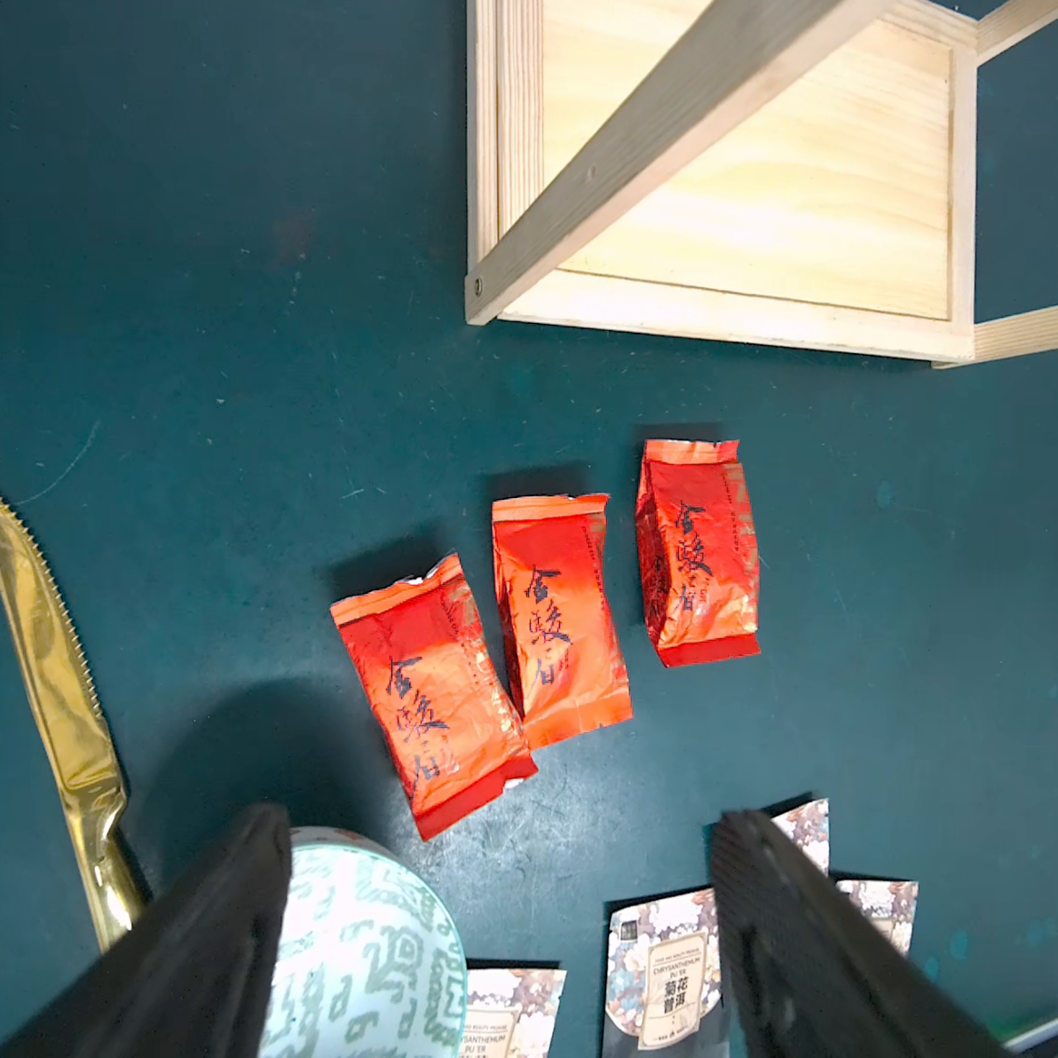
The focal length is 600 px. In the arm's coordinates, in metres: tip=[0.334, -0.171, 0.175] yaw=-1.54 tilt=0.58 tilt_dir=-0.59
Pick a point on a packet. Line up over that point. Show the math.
Packet: pixel (410, 627)
Going straight down, the gripper lands at: (369, 646)
Offset right in the image ≈ 0.015 m
Offset up in the image ≈ 0.006 m
Image right, in the arm's axes = (cos(yaw), sin(yaw)) = (cos(-1.54), sin(-1.54)) = (0.031, -1.000)
Image up, in the arm's axes = (-sin(yaw), cos(yaw)) = (1.000, 0.031)
Move = offset right * image right + offset up * image up = 0.015 * (0.031, -1.000) + 0.006 * (1.000, 0.031) = (0.006, -0.015) m
Target = tip + move = (0.334, -0.171) + (0.006, -0.015) = (0.340, -0.186) m
Distance to move = sqrt(0.006^2 + (-0.015)^2) = 0.016 m
Already lined up (within 0.02 m)? 0.016 < 0.02, so yes
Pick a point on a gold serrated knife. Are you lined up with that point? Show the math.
Gold serrated knife: pixel (43, 634)
Going straight down, the gripper lands at: (369, 646)
Offset right in the image ≈ -0.111 m
Offset up in the image ≈ 0.008 m
Image right, in the arm's axes = (cos(yaw), sin(yaw)) = (cos(-1.54), sin(-1.54)) = (0.031, -1.000)
Image up, in the arm's axes = (-sin(yaw), cos(yaw)) = (1.000, 0.031)
Move = offset right * image right + offset up * image up = -0.111 * (0.031, -1.000) + 0.008 * (1.000, 0.031) = (0.005, 0.111) m
Target = tip + move = (0.334, -0.171) + (0.005, 0.111) = (0.339, -0.060) m
Distance to move = sqrt(0.005^2 + 0.111^2) = 0.111 m
Lined up (within 0.02 m)? 0.111 >= 0.02, so no
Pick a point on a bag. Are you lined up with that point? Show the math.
Bag: pixel (700, 572)
Going straight down, the gripper lands at: (369, 646)
Offset right in the image ≈ 0.151 m
Offset up in the image ≈ 0.020 m
Image right, in the arm's axes = (cos(yaw), sin(yaw)) = (cos(-1.54), sin(-1.54)) = (0.031, -1.000)
Image up, in the arm's axes = (-sin(yaw), cos(yaw)) = (1.000, 0.031)
Move = offset right * image right + offset up * image up = 0.151 * (0.031, -1.000) + 0.020 * (1.000, 0.031) = (0.025, -0.150) m
Target = tip + move = (0.334, -0.171) + (0.025, -0.150) = (0.359, -0.321) m
Distance to move = sqrt(0.025^2 + (-0.150)^2) = 0.152 m
Lined up (within 0.02 m)? 0.152 >= 0.02, so no
